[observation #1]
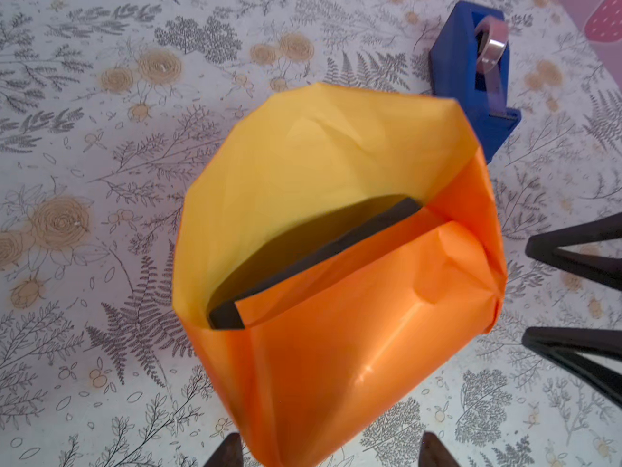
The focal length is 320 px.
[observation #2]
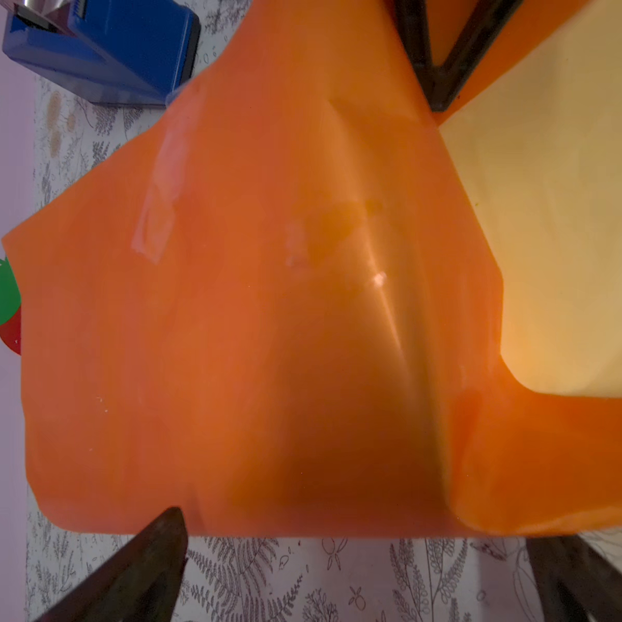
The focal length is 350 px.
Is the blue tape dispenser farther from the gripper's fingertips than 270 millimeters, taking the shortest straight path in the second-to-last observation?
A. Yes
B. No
A
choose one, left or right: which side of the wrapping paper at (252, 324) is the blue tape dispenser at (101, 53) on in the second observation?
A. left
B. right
A
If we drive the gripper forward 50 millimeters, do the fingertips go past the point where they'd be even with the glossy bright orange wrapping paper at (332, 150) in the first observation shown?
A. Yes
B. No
B
